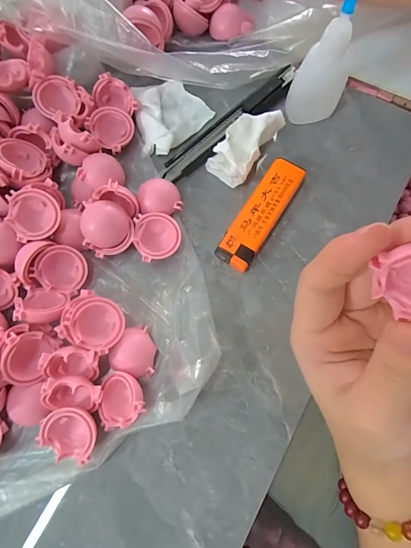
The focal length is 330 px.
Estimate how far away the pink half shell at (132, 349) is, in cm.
19.3
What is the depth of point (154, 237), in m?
0.205
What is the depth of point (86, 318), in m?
0.184
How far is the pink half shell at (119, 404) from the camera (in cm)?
18.2
